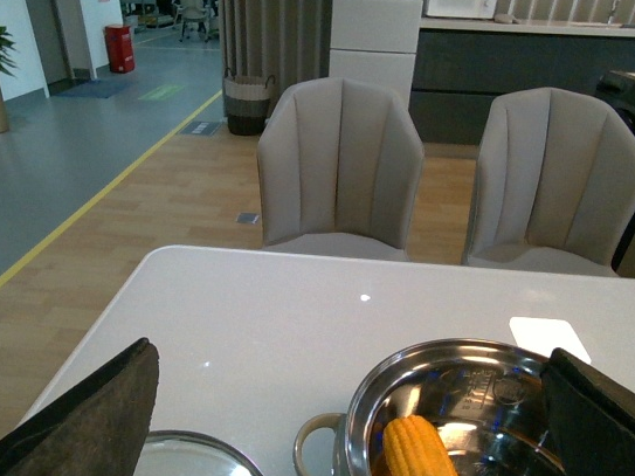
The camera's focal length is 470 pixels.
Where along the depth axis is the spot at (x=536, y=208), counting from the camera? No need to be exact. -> About 149 cm from the camera.
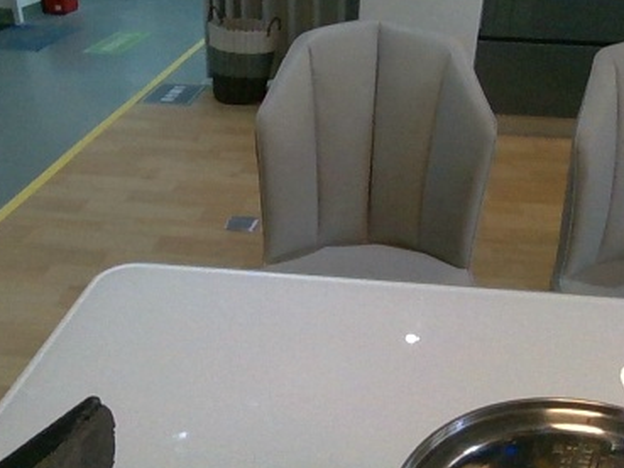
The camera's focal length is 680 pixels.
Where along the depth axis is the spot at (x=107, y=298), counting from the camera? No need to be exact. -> About 79 cm from the camera.
